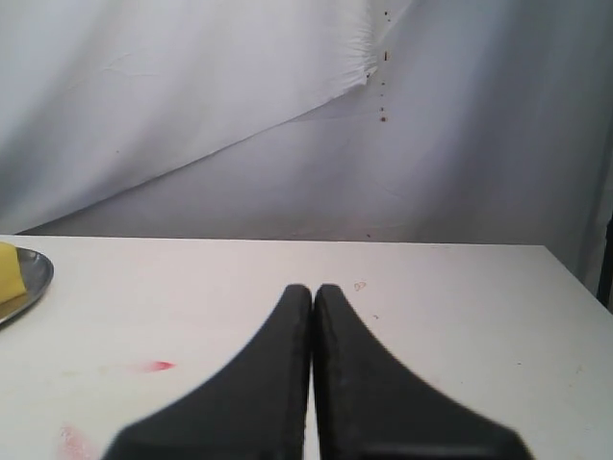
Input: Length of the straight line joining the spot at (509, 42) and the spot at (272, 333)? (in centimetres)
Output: 82.4 centimeters
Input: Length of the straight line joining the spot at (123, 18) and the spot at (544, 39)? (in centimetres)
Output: 68.8 centimeters
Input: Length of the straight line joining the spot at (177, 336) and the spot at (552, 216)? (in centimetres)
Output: 74.2 centimeters
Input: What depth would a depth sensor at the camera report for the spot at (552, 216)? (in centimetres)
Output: 91.0 centimeters
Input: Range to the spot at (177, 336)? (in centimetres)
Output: 49.9 centimeters
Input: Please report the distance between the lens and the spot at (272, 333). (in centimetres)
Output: 9.7 centimeters
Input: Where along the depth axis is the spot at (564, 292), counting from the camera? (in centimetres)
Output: 58.5 centimeters
